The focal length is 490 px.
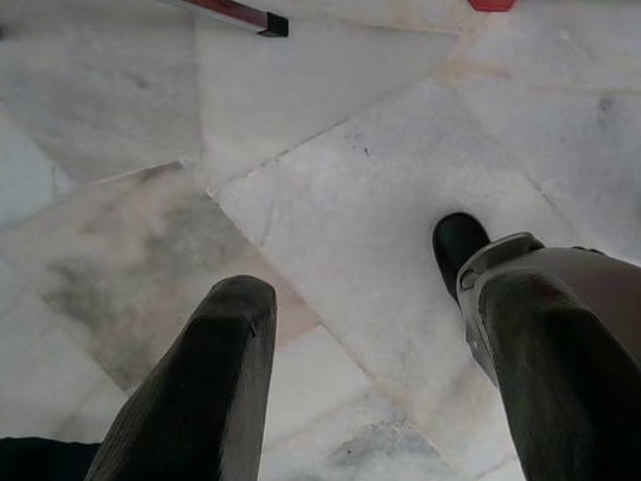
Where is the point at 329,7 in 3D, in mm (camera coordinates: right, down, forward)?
(12, -287, 608)

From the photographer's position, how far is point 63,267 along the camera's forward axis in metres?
0.710

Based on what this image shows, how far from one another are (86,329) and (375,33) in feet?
1.866

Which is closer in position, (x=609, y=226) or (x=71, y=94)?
(x=609, y=226)

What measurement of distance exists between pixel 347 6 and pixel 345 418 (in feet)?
1.749

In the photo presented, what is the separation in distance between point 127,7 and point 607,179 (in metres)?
0.644

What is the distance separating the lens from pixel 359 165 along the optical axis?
0.620m

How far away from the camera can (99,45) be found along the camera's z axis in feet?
2.178

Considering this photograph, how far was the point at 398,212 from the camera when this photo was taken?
616mm

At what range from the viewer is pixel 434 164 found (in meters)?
0.603

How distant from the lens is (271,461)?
0.682 meters

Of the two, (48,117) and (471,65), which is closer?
(471,65)

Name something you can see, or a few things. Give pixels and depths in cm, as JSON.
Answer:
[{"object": "marble floor", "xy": [318, 111], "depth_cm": 62.2}]

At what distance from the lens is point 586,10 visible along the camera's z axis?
557 mm

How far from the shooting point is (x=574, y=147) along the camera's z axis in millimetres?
573

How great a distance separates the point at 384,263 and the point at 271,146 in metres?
0.210

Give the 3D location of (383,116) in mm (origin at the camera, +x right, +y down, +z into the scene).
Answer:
(80, -154, 609)
